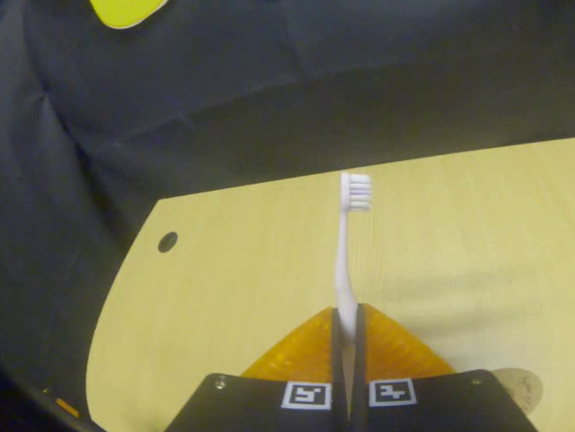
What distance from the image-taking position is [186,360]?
0.302 metres

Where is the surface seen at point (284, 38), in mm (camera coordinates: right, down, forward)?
(-18, -295, 350)

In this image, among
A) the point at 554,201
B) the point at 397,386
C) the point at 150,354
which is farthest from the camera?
the point at 150,354

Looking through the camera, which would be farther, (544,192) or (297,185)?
(297,185)

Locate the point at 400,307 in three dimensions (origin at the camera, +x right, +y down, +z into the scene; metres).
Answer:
(0.102, 0.097, 0.240)

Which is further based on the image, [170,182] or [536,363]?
[170,182]

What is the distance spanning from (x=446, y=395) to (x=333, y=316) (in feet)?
0.256

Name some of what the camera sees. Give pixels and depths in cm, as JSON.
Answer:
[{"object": "wooden desktop", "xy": [528, 245], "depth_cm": 21.7}, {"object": "white toothbrush", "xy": [344, 291], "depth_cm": 13.8}]

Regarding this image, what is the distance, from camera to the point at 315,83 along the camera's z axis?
395 millimetres

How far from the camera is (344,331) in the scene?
0.420 feet

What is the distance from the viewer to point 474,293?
0.698ft

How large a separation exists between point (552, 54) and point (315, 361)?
0.487 m

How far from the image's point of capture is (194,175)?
0.701 m

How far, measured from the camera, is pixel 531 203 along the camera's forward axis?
249mm

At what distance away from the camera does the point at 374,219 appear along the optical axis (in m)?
0.336

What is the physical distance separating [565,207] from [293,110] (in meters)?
0.436

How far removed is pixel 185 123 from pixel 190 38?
21.1 centimetres

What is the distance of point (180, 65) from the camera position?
0.458 meters
